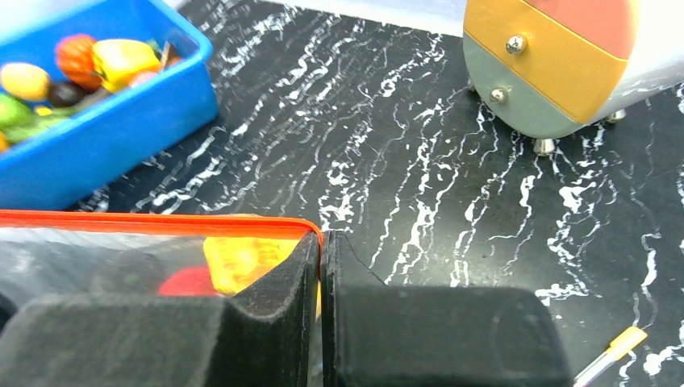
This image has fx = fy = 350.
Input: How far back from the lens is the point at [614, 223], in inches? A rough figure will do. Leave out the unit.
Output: 16
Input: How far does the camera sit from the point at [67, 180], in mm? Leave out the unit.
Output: 470
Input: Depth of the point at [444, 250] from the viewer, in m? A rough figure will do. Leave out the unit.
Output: 0.42
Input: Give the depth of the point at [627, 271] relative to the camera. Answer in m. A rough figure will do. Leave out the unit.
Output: 0.38
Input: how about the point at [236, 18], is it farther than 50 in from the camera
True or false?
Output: false
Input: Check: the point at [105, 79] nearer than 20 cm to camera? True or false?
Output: false
